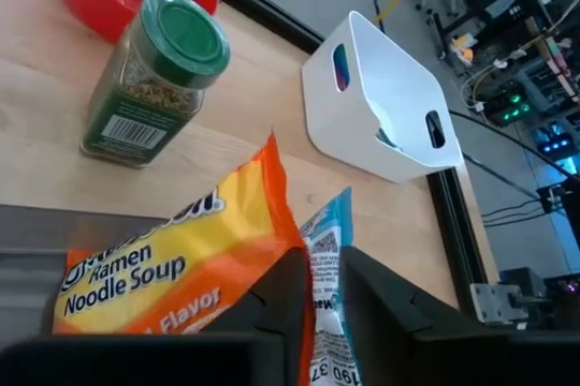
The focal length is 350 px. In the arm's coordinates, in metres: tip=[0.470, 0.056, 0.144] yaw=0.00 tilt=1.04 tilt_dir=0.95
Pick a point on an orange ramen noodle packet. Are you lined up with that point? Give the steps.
Orange ramen noodle packet: at (165, 267)
Spot straight below the gripper: (134, 302)
Error right in the picture ~ -0.026 m (as if seen from straight overhead; perspective puts the point's pixel right of the landing spot)
Error up in the picture ~ 0.001 m
Picture right, in the arm's axes = (cos(yaw), sin(yaw)) = (cos(0.00), sin(0.00)) = (1.000, 0.000)
Picture up, in the arm's axes = (-sin(yaw), cos(yaw)) = (0.000, 1.000)
Move = error right * picture right + error up * picture up = -0.026 * (1.000, 0.000) + 0.001 * (0.000, 1.000) = (-0.026, 0.001) m
Target = tip + move = (0.470, 0.056) + (-0.026, 0.001) = (0.444, 0.057) m
Distance to move = sqrt((-0.026)**2 + 0.001**2) = 0.026 m
Lined up (within 0.02 m)? 0.026 >= 0.02, so no
